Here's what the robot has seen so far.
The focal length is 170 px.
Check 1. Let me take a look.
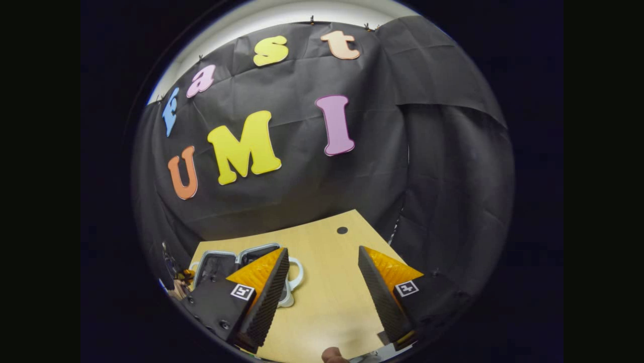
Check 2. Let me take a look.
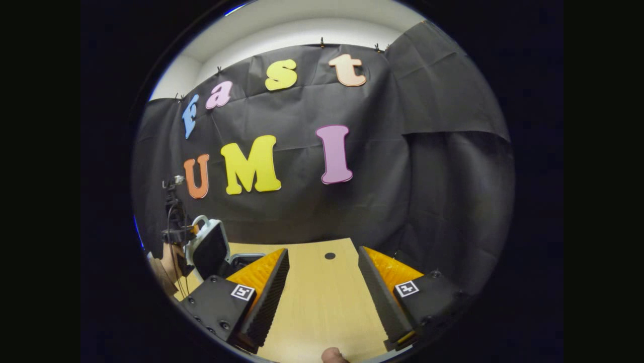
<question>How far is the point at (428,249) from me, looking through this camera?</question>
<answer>approximately 30.6 inches</answer>
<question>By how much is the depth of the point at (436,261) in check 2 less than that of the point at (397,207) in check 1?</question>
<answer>12.9 inches</answer>
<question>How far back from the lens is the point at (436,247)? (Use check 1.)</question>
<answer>approximately 33.2 inches</answer>
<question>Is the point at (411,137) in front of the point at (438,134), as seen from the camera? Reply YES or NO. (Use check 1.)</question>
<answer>NO</answer>
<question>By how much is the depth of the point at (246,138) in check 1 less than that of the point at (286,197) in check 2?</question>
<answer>6.7 inches</answer>
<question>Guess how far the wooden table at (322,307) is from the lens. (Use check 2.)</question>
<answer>approximately 18.8 inches</answer>
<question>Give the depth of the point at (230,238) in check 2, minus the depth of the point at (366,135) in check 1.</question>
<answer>5.8 inches</answer>
